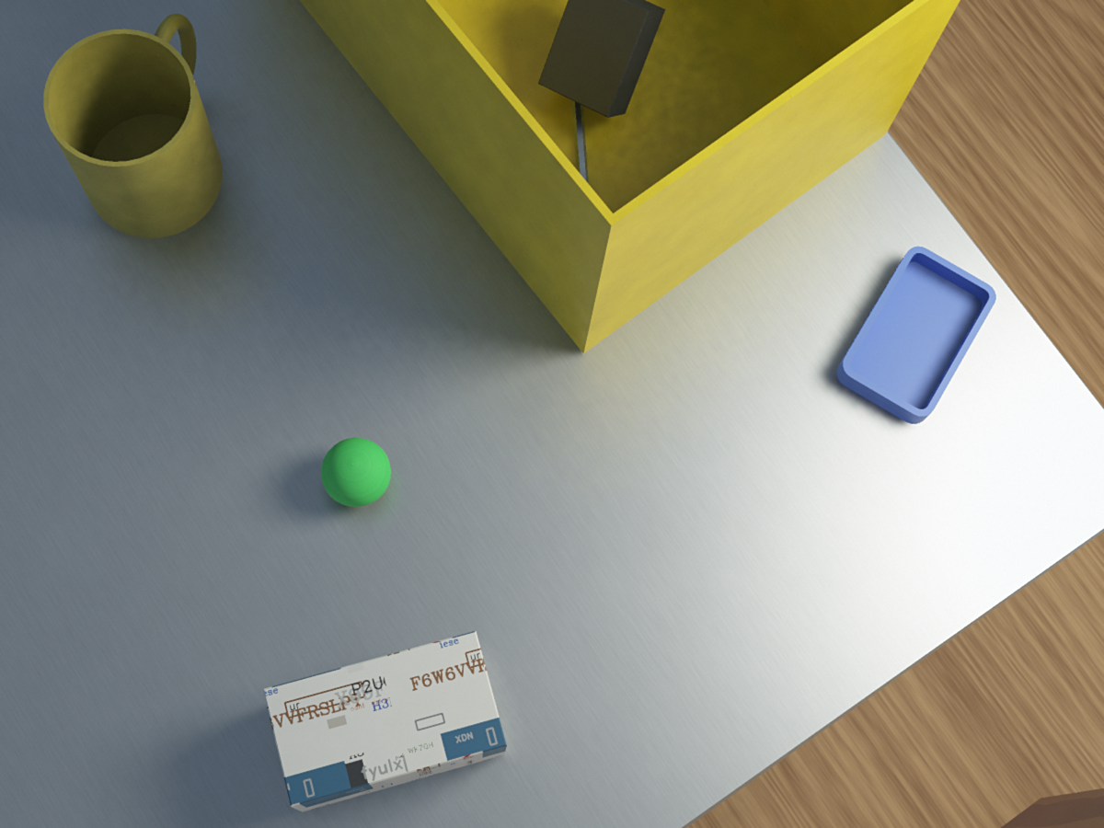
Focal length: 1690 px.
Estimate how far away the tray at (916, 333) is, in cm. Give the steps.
Real span ≈ 10.8 cm
Edge pixels: (876, 404), (956, 266)
Span in pixels = √((956 − 876)² + (404 − 266)²) = 160 px
Distance from the camera = focal length × real span / span in pixels = 1690 × 10.8 / 160 = 114.1 cm
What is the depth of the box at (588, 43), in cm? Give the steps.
Real span ≈ 6.0 cm
Edge pixels: (556, 31), (643, 65)
Span in pixels = √((643 − 556)² + (65 − 31)²) = 93 px
Distance from the camera = focal length × real span / span in pixels = 1690 × 6.0 / 93 = 109.0 cm
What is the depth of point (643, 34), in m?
1.078
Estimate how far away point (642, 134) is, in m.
1.133
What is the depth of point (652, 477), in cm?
107.2
